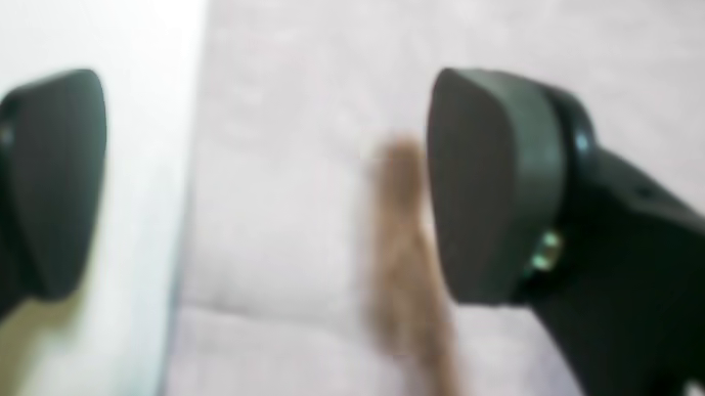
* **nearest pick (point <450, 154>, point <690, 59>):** point <450, 154>
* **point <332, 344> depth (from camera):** 14.1 cm
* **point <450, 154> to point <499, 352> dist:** 6.9 cm
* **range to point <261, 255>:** 13.8 cm
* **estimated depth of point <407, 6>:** 14.5 cm
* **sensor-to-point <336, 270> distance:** 14.0 cm
